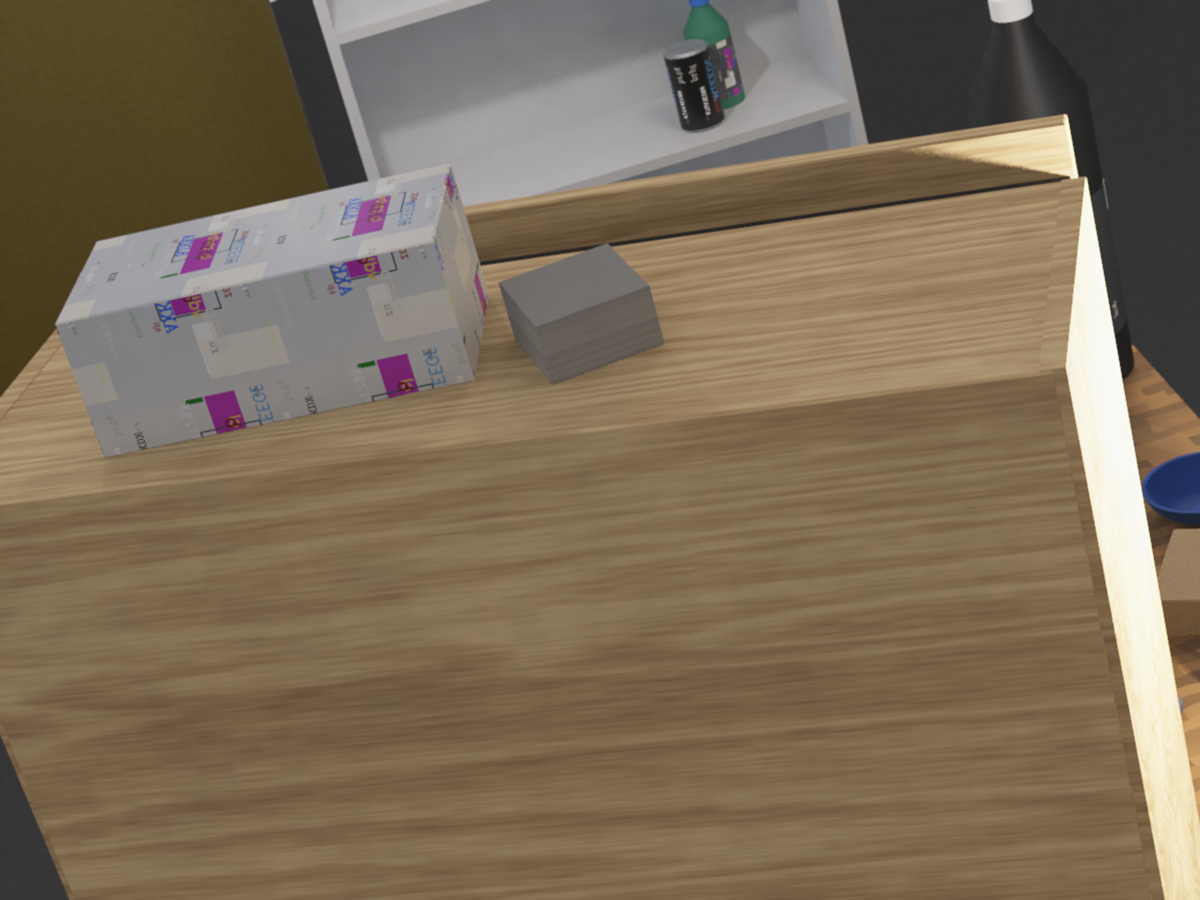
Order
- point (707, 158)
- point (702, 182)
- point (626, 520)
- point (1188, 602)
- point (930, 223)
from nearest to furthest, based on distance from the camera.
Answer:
point (626, 520) → point (930, 223) → point (702, 182) → point (1188, 602) → point (707, 158)

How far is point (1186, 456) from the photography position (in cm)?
185.7

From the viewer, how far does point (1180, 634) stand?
5.593 ft

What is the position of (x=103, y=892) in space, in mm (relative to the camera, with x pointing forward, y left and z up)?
(1253, 234, -209)

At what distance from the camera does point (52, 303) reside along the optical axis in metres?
3.94

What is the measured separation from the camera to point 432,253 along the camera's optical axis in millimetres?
1116

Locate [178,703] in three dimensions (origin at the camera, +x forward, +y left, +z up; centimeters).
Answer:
(118.6, 18.8, -11.3)

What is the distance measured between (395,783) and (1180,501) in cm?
83.1

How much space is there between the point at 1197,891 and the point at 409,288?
1.606 feet

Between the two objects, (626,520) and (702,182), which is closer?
(626,520)

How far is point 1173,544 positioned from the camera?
5.747 feet

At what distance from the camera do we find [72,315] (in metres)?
1.14

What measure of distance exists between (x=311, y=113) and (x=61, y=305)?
5.106 ft

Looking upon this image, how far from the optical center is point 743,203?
1.32m

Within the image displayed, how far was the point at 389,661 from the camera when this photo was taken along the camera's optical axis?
115.1cm

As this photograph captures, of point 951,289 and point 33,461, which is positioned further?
point 33,461

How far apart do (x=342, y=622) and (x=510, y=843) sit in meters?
0.13
